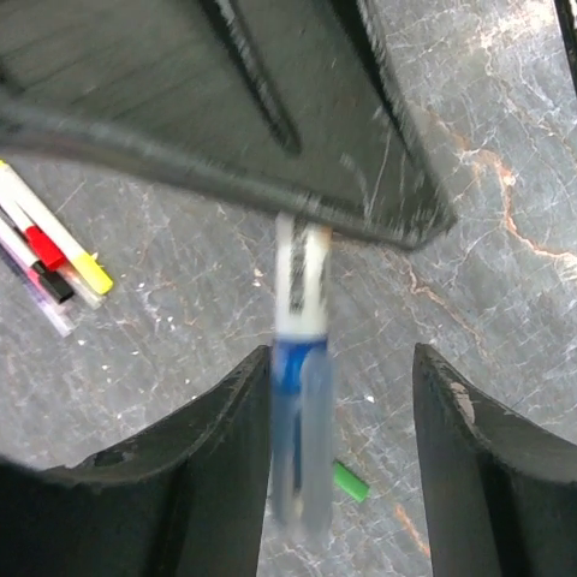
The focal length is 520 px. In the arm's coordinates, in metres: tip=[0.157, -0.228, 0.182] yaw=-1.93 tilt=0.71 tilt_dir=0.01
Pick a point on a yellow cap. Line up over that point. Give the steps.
Yellow cap: pixel (96, 279)
Going straight down, the gripper lands at: (431, 259)
Error right in the picture ~ -0.235 m
Error up in the picture ~ -0.022 m
Picture right, in the arm's axes = (cos(yaw), sin(yaw)) = (cos(-1.93), sin(-1.93)) = (-0.352, -0.936)
Picture up, in the arm's axes = (-sin(yaw), cos(yaw)) = (0.936, -0.352)
Move = error right * picture right + error up * picture up = -0.235 * (-0.352, -0.936) + (-0.022) * (0.936, -0.352) = (0.062, 0.228) m
Target = tip + move = (0.157, -0.228) + (0.062, 0.228) = (0.219, 0.000) m
Distance to move = sqrt(0.062**2 + 0.228**2) = 0.236 m
Lined up before moving (within 0.02 m)? 0.236 >= 0.02, so no
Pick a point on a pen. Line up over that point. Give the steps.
Pen: pixel (7, 179)
Going straight down, the gripper lands at: (431, 259)
Error right in the picture ~ -0.301 m
Error up in the picture ~ 0.048 m
Picture right, in the arm's axes = (cos(yaw), sin(yaw)) = (cos(-1.93), sin(-1.93)) = (-0.352, -0.936)
Picture up, in the arm's axes = (-sin(yaw), cos(yaw)) = (0.936, -0.352)
Move = error right * picture right + error up * picture up = -0.301 * (-0.352, -0.936) + 0.048 * (0.936, -0.352) = (0.151, 0.265) m
Target = tip + move = (0.157, -0.228) + (0.151, 0.265) = (0.308, 0.037) m
Distance to move = sqrt(0.151**2 + 0.265**2) = 0.305 m
Lined up before moving (within 0.02 m)? 0.305 >= 0.02, so no
